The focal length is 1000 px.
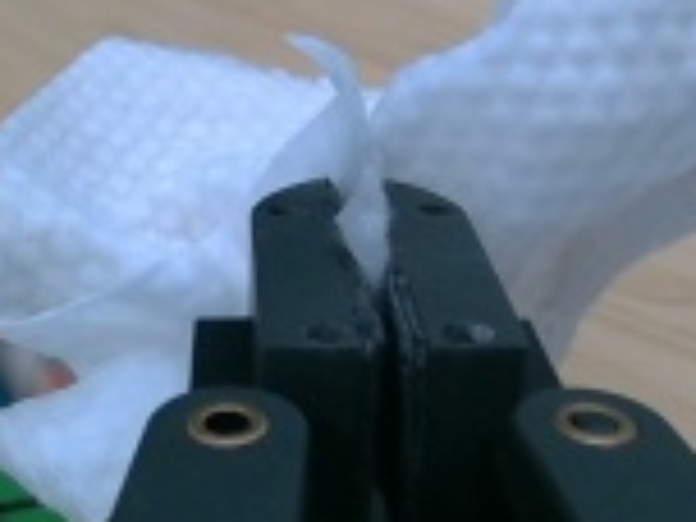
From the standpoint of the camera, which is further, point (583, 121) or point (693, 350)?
point (693, 350)

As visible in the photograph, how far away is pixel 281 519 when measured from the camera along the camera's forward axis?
61 mm

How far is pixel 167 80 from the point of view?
0.465 feet

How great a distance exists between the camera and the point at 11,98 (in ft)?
1.225

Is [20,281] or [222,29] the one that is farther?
[222,29]

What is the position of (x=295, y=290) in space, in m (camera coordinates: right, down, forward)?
(-0.005, 0.002, 0.085)

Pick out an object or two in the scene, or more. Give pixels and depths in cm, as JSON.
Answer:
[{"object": "wipe", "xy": [629, 48], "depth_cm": 11.7}]

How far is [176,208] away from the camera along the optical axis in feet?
0.404

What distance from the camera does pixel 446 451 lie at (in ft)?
0.256

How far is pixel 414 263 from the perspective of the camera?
8.9 cm

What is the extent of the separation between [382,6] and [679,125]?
0.296m

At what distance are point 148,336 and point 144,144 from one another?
1.20 inches

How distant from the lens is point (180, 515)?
0.200 ft

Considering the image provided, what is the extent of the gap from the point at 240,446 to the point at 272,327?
0.047 feet

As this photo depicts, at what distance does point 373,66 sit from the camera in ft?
1.225

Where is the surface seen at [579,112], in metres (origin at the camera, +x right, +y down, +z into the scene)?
(0.026, -0.017, 0.116)

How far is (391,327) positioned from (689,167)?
59mm

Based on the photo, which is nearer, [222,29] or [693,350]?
[693,350]
